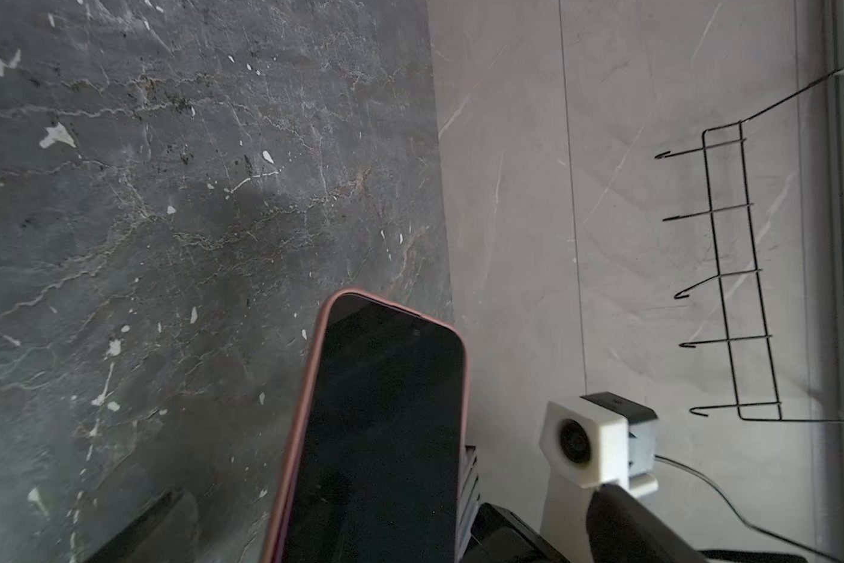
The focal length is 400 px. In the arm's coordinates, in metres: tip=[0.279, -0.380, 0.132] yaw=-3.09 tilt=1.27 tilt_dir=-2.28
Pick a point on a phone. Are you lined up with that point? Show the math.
Phone: at (374, 403)
Where the gripper would land if lowered vertically: (77, 490)
Offset right in the image: about 0.045 m
Offset up in the image: about 0.027 m
Image right, in the arm's axes = (cos(yaw), sin(yaw)) = (cos(-3.09), sin(-3.09)) = (-0.999, -0.052)
Image up, in the arm's axes = (-sin(yaw), cos(yaw)) = (0.052, -0.999)
Move = offset right * image right + offset up * image up = 0.045 * (-0.999, -0.052) + 0.027 * (0.052, -0.999) = (-0.044, -0.029) m
Target = tip + move = (0.279, -0.380) + (-0.044, -0.029) = (0.235, -0.409) m
Length of the move = sqrt((-0.044)^2 + (-0.029)^2) = 0.053 m
Lined up (within 0.02 m)? 0.053 >= 0.02, so no
